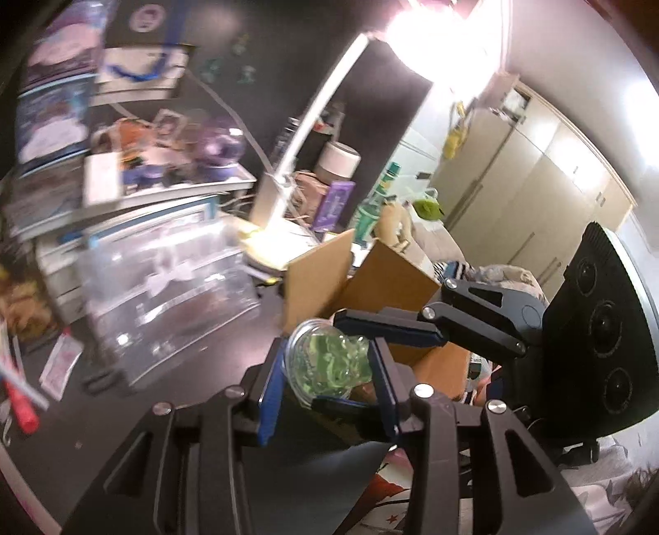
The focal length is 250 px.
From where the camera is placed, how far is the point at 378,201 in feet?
1.640

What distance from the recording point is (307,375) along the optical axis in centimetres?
10.6

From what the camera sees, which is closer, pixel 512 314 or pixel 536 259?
pixel 512 314

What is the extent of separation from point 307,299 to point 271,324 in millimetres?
139

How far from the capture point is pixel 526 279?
3.320ft

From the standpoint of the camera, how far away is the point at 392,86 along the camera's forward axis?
18.51 inches

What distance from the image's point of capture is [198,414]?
6.8 centimetres

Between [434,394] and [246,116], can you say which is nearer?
[434,394]

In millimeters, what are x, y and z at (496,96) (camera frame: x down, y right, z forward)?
(-1758, 1626, 1545)

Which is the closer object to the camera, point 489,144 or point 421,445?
point 421,445

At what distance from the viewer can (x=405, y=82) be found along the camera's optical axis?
17.72 inches

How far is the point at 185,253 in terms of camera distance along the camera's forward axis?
274 millimetres

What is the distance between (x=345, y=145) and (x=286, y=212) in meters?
0.226

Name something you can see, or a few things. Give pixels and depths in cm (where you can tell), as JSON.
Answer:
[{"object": "open cardboard box", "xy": [395, 280], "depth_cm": 31.2}, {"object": "green bottle", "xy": [370, 206], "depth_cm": 50.6}, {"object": "lit white desk lamp", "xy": [296, 144], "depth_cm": 39.5}, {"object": "dark table", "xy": [164, 383], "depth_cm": 23.6}, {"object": "clear plastic bag", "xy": [164, 296]}]

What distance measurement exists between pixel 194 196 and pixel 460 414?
34.4 cm

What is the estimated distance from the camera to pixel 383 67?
0.453 meters

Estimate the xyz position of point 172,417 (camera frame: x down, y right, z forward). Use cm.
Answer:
(4.6, -5.1, 6.2)

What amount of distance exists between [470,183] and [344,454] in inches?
106.94
